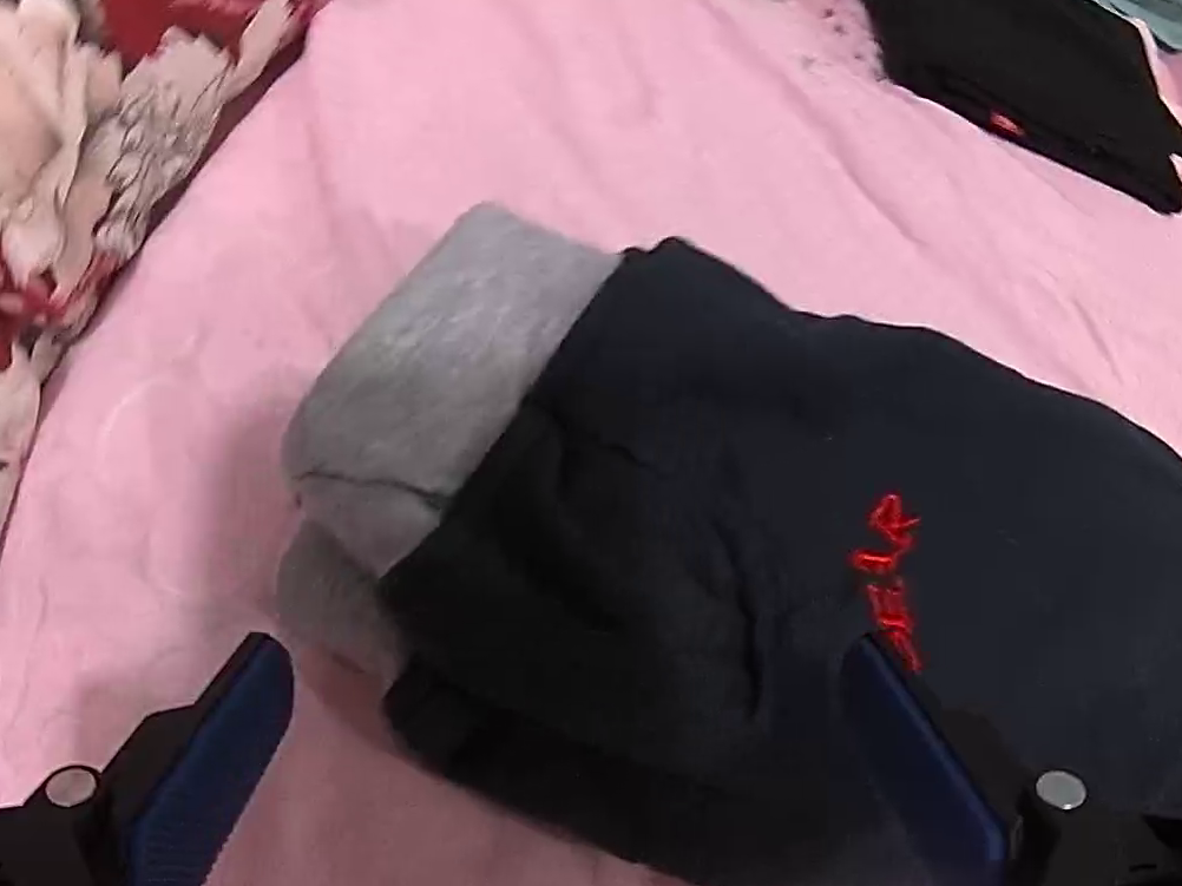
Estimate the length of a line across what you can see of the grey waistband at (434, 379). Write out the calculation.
Actual span ≈ 10.2 cm
Edges: (297, 635), (520, 219)
Span in pixels = √((520 − 297)² + (635 − 219)²) = 472 px
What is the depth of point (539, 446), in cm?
13.1
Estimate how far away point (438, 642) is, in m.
0.123
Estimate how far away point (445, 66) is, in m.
0.233
